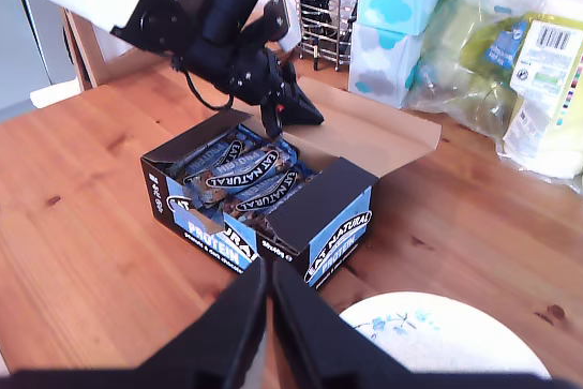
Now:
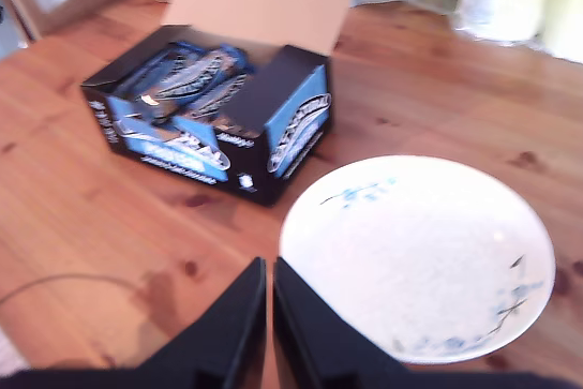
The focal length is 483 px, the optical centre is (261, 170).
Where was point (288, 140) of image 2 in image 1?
[325, 255]
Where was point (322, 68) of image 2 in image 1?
[370, 188]
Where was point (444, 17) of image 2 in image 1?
[489, 139]
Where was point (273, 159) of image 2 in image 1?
[308, 272]
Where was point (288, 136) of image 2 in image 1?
[326, 251]
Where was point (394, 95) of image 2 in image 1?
[432, 215]
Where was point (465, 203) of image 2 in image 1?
[493, 357]
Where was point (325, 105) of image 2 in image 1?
[365, 221]
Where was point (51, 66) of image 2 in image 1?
[104, 119]
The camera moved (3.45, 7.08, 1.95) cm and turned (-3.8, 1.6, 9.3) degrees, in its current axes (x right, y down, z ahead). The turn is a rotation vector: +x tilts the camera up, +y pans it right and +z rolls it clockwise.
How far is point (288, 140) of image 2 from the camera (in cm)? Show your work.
In image 1: (325, 255)
Lens distortion: small
With the camera's turn undone = (325, 255) rotated by (3.8, -1.6, -9.3) degrees = (321, 212)
Parallax in y = 212 - 140 = 72 px
Pixels from centre = 212 - 170 = 42 px
Depth = (focal length × move down - pixels from centre × move ahead) / parallax = (483 × 7.08 - 42 × 1.95) / 72 = (3419.64 - 81.9) / 72 = 3337.74 / 72 = 46.4 cm
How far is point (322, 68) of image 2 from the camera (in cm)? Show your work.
In image 1: (370, 188)
Lens distortion: small
With the camera's turn undone = (370, 188) rotated by (3.8, -1.6, -9.3) degrees = (355, 139)
Parallax in y = 139 - 68 = 71 px
Pixels from centre = 139 - 170 = -31 px
Depth = (focal length × move down - pixels from centre × move ahead) / parallax = (483 × 7.08 - (-31) × 1.95) / 71 = (3419.64 - (-60.45)) / 71 = 3480.09 / 71 = 49.0 cm
